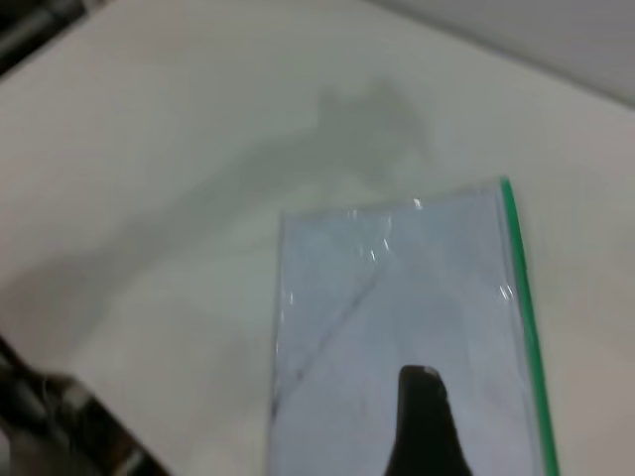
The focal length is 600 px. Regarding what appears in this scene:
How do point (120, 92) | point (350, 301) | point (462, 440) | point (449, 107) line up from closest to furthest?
point (462, 440), point (350, 301), point (449, 107), point (120, 92)

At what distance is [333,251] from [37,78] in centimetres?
48.5

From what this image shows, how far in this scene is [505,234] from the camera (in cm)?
57.0

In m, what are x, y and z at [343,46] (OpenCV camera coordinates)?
(0.038, -0.240, 0.736)

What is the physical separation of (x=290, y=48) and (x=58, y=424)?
49.6 centimetres

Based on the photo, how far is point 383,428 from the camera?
0.502 m

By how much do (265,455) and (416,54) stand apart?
477 millimetres

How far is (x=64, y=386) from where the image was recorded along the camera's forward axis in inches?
22.34

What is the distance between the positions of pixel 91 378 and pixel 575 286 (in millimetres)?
447

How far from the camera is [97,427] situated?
54.1 centimetres

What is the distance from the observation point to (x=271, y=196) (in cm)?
63.9

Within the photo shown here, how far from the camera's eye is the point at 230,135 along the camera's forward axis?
0.692 m

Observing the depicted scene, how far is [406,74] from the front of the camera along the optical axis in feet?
2.286

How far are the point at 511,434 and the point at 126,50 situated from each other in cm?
65.0

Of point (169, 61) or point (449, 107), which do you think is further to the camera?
point (169, 61)

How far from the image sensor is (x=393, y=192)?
61.7 cm

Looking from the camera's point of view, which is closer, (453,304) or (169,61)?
(453,304)

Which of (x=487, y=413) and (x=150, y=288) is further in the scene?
(x=150, y=288)

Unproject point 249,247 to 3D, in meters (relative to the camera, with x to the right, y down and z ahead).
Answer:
(-0.064, 0.004, 0.612)

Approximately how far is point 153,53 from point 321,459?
1.817 ft

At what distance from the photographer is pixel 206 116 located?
713mm

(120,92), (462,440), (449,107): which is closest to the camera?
(462,440)

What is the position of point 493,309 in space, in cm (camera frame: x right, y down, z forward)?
(16.0, 5.9, 53.5)
